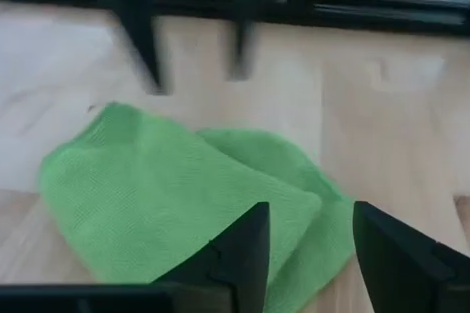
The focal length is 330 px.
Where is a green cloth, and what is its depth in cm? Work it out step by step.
Location: (148, 184)
Opposite edges: (45, 158), (345, 261)
Apparent size = √((345 − 45)² + (261 − 158)²) = 317 px
Real size ≈ 19.7 cm
Depth = focal length × real size / apparent size = 330 × 19.7 / 317 = 20.5 cm
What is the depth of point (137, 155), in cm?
20.9
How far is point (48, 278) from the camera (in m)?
0.173
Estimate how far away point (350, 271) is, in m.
0.187
